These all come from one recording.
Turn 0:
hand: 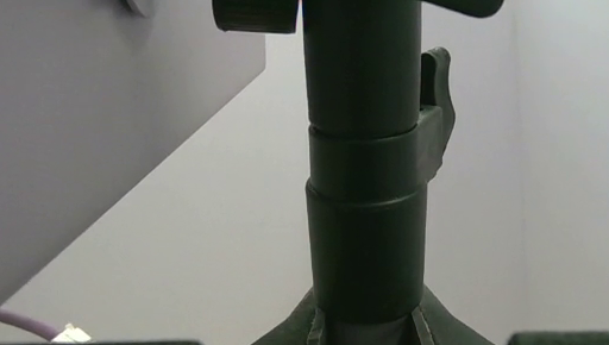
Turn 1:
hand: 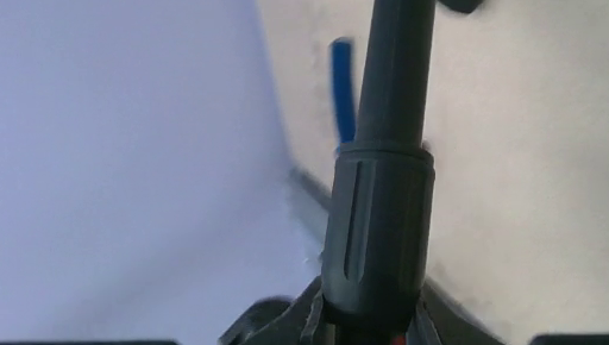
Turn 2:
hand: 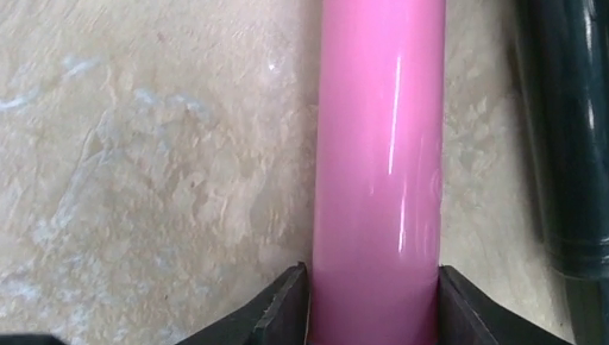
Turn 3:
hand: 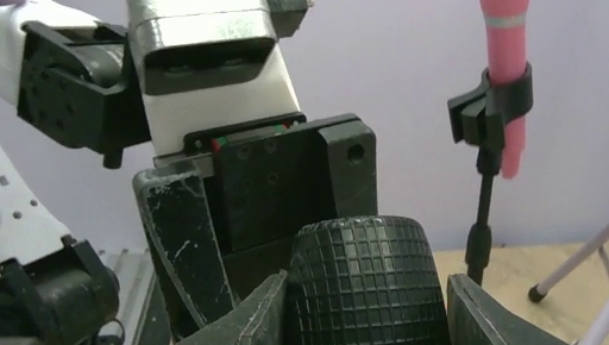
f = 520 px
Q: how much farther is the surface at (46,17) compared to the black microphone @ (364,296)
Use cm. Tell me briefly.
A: Roughly 21.3 cm farther from the camera.
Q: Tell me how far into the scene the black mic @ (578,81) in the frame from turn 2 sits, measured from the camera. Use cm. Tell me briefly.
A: 13.3 cm from the camera.
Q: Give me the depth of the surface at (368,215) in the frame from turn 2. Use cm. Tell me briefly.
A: Roughly 12.1 cm from the viewpoint.
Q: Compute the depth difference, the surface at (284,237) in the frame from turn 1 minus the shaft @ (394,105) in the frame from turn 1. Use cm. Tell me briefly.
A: Something like 64.8 cm.
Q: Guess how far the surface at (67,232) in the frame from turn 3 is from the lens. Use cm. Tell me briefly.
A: Maybe 44.3 cm.
